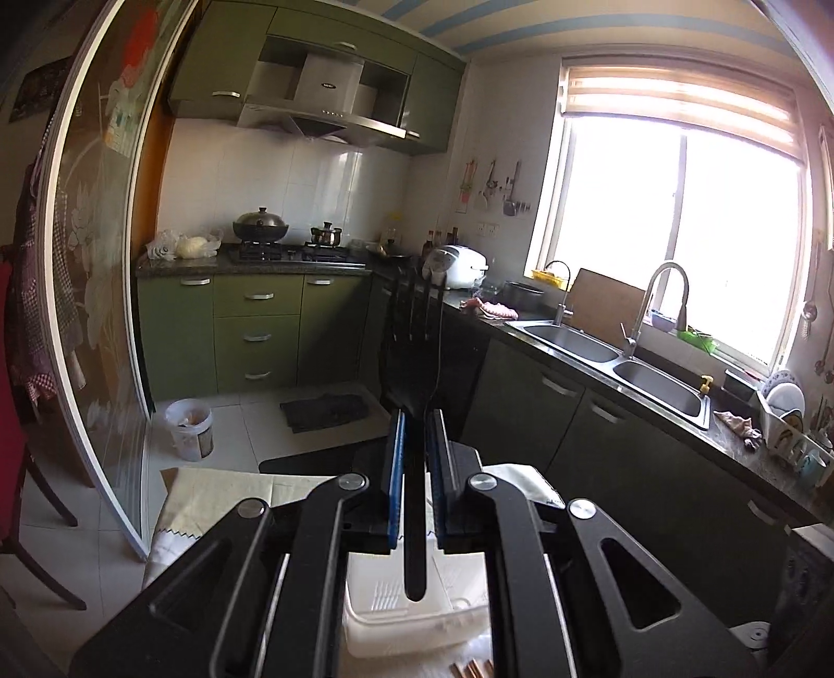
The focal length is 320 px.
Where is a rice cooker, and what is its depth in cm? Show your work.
Location: (456, 266)
Endpoints: (428, 256), (483, 279)
Apparent size = √((483 - 428)² + (279 - 256)²) = 60 px
Real size ≈ 30.7 cm
Depth = focal length · real size / apparent size = 320 · 30.7 / 60 = 163.7 cm
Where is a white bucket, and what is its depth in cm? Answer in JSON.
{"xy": [191, 428], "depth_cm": 109.3}
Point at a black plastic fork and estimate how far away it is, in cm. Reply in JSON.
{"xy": [415, 355], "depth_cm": 13.7}
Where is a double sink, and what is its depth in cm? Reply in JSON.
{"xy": [626, 360], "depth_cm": 102.7}
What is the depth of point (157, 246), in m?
1.195
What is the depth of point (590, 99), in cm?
118.2
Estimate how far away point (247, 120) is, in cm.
130.3
